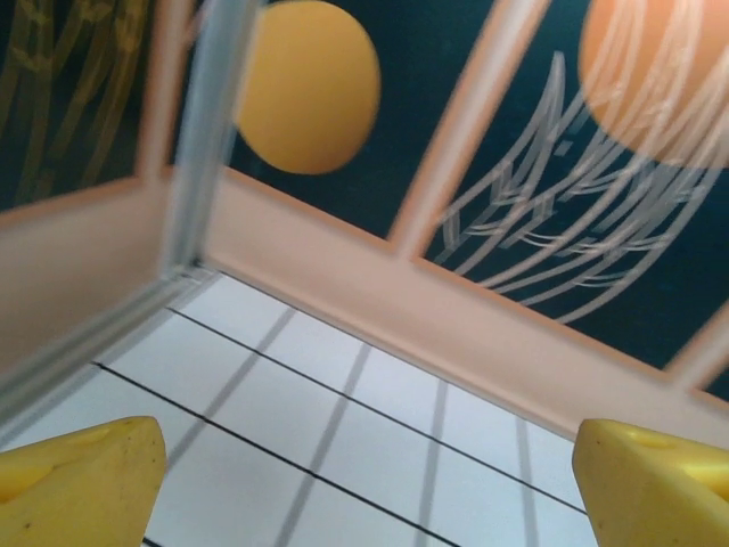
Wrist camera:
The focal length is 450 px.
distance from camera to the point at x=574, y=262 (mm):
485
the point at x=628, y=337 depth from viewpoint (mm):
503
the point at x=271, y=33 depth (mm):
468
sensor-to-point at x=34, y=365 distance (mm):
353
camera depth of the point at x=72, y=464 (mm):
70
